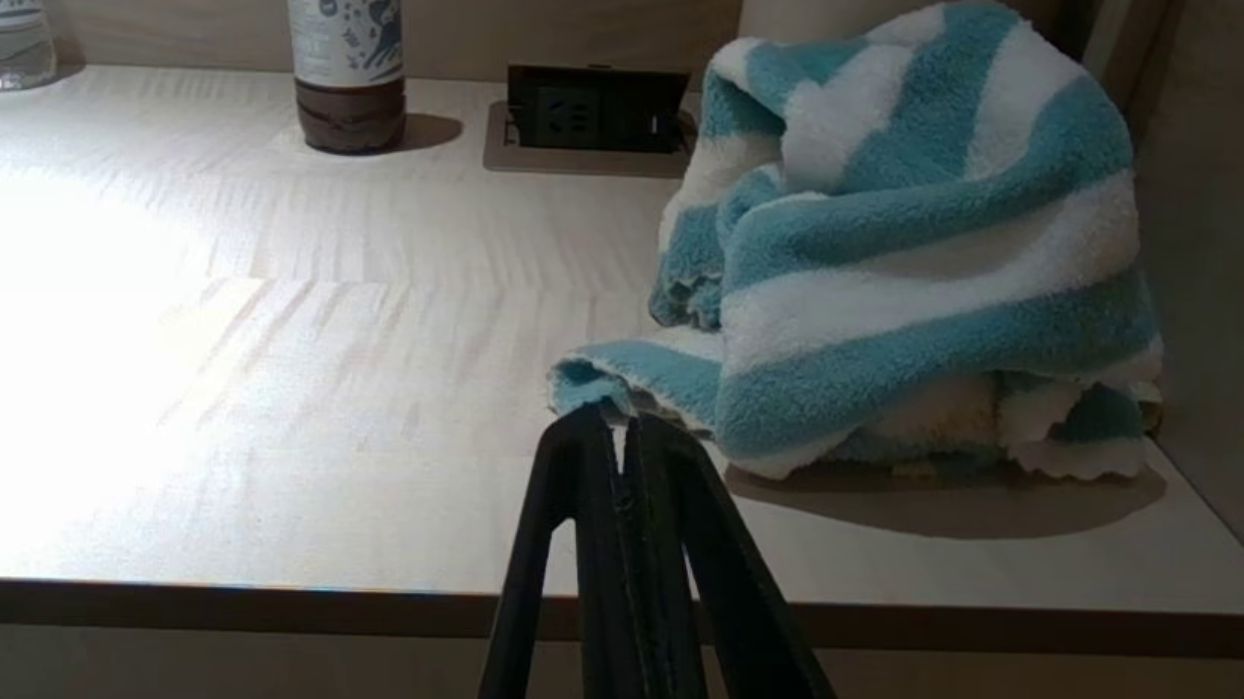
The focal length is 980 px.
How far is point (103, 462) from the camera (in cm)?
33.8
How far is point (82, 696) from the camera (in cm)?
31.8
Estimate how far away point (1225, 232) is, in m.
0.339
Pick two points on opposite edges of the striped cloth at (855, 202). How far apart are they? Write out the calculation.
Real size ≈ 15.1 cm
Edge pixels: (855, 40), (855, 459)
Size in pixels = 459 - 40 = 419 px
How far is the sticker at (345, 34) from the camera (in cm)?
53.9
